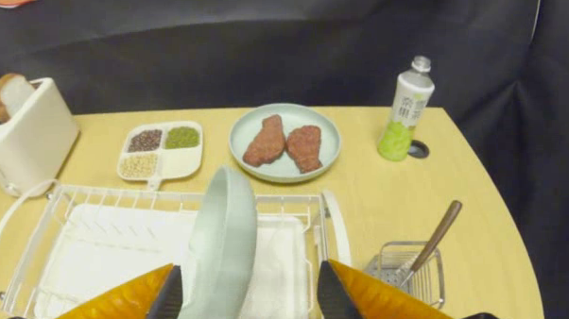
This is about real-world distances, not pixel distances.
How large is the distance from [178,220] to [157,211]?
0.037 m

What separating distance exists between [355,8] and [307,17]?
11.1cm

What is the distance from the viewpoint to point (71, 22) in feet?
1.619

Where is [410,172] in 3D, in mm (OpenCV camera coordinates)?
(222, 27, 502)

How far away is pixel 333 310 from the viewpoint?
0.118 m

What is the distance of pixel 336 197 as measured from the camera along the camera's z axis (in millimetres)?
467

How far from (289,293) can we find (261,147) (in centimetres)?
28.6

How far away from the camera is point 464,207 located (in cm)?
44.0

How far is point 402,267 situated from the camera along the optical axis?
35.9 cm

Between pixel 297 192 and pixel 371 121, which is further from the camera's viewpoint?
pixel 371 121

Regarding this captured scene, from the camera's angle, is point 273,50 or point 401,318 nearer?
point 401,318

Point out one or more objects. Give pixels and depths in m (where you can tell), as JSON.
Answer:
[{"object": "little wire basket", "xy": [411, 270]}, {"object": "spoon", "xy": [435, 240], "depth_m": 0.282}, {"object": "plate", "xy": [217, 256]}, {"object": "bottle", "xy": [406, 109], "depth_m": 0.448}, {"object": "toaster", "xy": [23, 138], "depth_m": 0.361}, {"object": "dish rack", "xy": [52, 219]}]

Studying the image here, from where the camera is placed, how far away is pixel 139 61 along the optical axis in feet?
2.007

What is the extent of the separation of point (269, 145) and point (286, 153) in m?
0.034

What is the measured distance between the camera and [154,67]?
2.065 ft

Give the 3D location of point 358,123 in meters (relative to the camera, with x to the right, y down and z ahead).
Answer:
(0.153, -0.084, 0.610)

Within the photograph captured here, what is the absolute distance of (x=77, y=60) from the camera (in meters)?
0.573

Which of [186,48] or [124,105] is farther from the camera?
[124,105]
